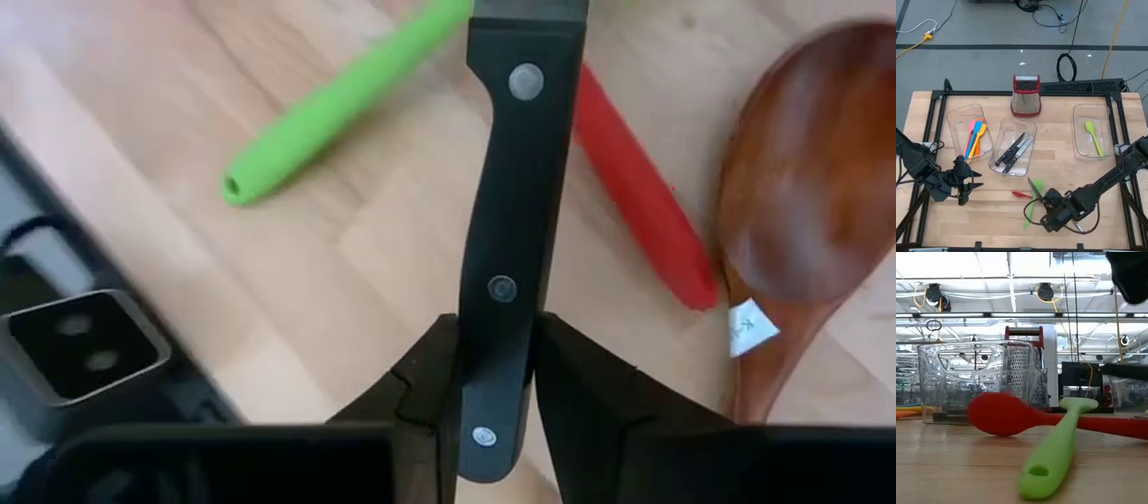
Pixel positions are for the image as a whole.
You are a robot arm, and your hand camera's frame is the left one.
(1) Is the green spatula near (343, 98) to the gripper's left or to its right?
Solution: left
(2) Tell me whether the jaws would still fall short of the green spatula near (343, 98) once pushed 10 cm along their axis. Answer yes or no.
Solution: no
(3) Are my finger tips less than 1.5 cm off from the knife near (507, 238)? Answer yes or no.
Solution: no
